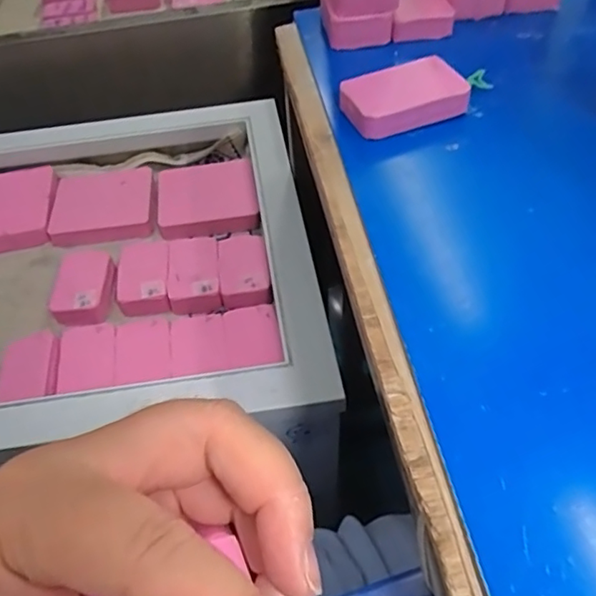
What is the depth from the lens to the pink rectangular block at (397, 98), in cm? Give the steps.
Edges: (344, 115), (466, 79)
Physical span parallel to the image plane ≈ 8.0 cm
Span in the image = √((466 - 344)² + (115 - 79)²) = 127 px
Focal length ≈ 570 px
Depth = focal length × physical span / span in the image = 570 × 8.0 / 127 = 35.9 cm
